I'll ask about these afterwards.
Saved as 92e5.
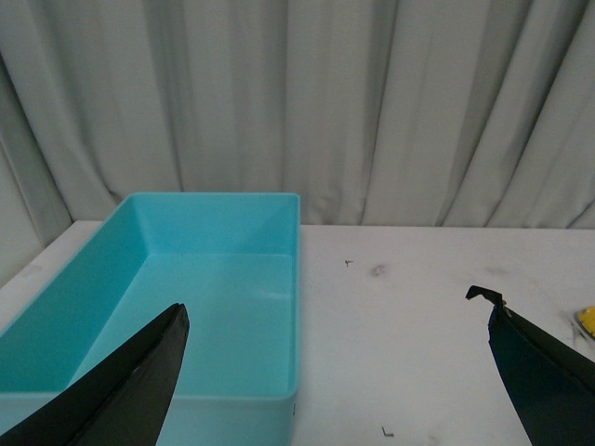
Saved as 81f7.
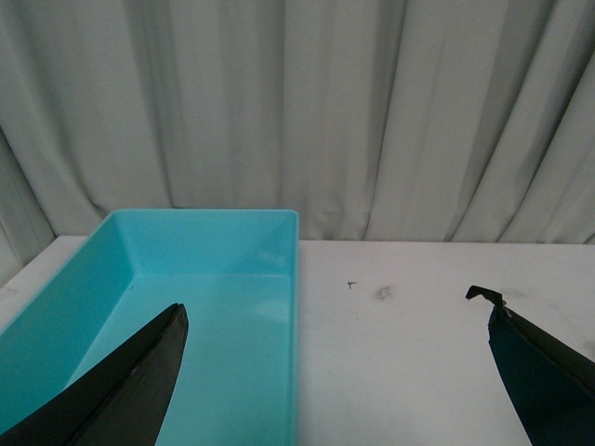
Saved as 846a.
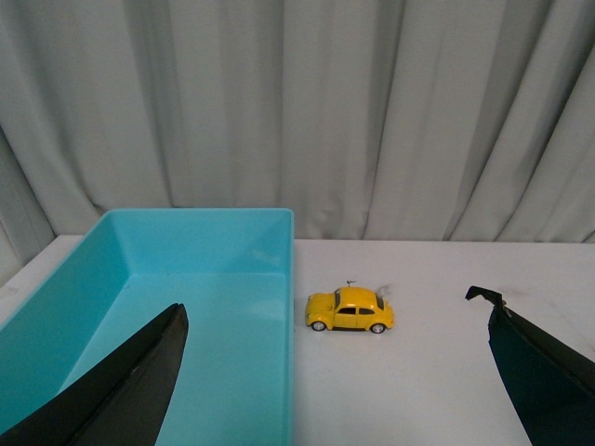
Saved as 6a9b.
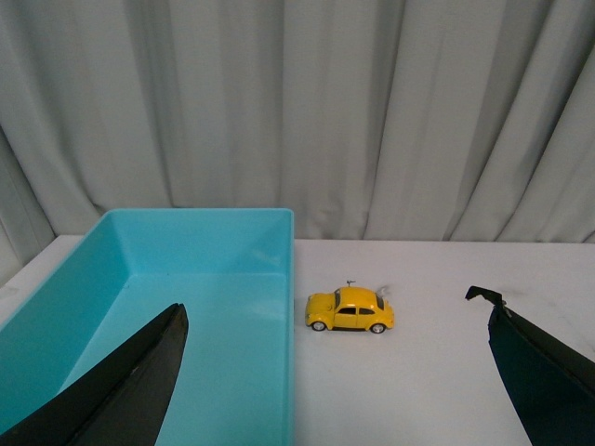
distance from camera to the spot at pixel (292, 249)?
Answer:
0.419 m
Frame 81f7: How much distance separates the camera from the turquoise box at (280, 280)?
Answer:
0.519 m
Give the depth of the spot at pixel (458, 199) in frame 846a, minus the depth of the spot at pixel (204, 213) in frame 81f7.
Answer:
0.081 m
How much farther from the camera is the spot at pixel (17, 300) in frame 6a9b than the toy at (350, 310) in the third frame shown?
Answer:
0.066 m
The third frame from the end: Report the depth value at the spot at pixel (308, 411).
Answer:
0.353 m
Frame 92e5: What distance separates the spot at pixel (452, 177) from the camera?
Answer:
0.534 m
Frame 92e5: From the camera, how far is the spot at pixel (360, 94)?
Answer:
0.469 m
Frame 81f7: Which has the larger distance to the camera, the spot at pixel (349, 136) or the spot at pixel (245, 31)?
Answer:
The spot at pixel (349, 136)
